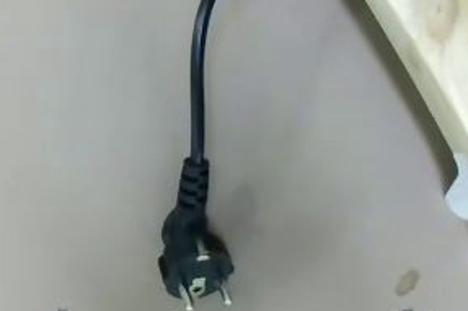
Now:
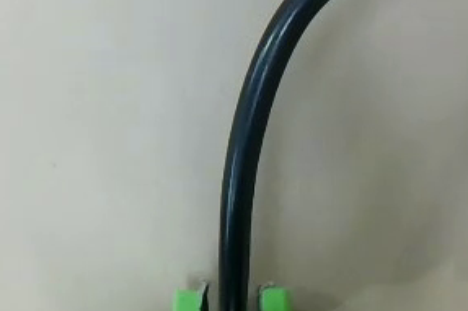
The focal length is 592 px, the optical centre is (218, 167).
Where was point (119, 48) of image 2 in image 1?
[112, 42]
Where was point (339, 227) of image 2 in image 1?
[239, 114]
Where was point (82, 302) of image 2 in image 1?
[104, 185]
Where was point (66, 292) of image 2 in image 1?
[94, 181]
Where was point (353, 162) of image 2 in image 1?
[239, 80]
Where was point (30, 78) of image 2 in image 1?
[62, 64]
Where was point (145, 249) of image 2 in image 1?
[138, 145]
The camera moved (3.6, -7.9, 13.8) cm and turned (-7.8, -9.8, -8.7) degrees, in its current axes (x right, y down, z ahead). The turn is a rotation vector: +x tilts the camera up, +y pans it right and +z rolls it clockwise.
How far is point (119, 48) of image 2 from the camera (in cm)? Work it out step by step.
In image 1: (112, 42)
Lens distortion: small
Corrected for the turn = (112, 42) rotated by (7.8, 9.8, 8.7) degrees = (239, -50)
Shift in x = 239 - 119 = 120 px
Pixels from centre = 239 - 218 = 21 px
Depth = (focal length * move right - pixels from centre * move ahead) / shift = (592 * 3.6 - 21 * 13.8) / 120 = (2131.2 - 289.8) / 120 = 1841.4 / 120 = 15.3 cm
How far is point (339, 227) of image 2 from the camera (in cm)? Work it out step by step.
In image 1: (239, 114)
Lens distortion: small
Corrected for the turn = (239, 114) rotated by (7.8, 9.8, 8.7) degrees = (358, 41)
Shift in y = 41 - 227 = -186 px
Pixels from centre = 41 - 167 = -126 px
Depth = (focal length * move down - pixels from centre * move ahead) / shift = (592 * (-7.9) - (-126) * 13.8) / (-186) = (-4676.8 - (-1738.8)) / (-186) = -2938 / (-186) = 15.8 cm
